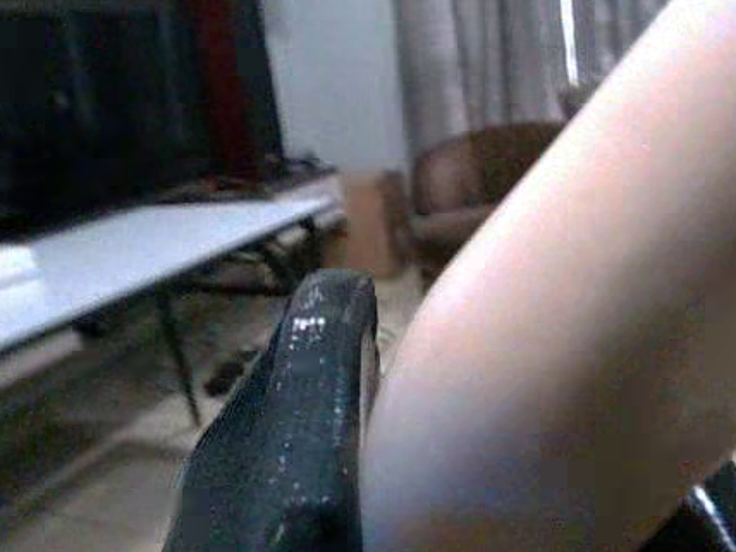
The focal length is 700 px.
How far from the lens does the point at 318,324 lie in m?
0.08

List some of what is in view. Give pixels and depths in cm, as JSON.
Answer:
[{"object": "dustpan handle", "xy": [649, 310], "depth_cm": 5.7}]

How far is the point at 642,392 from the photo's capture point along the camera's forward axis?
0.06 m

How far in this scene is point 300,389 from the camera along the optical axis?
0.07m

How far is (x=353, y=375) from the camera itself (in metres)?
0.07

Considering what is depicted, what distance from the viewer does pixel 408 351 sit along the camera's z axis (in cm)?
6.6

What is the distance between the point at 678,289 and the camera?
56 mm

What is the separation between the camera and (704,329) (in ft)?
0.19

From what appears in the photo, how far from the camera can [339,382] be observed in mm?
68
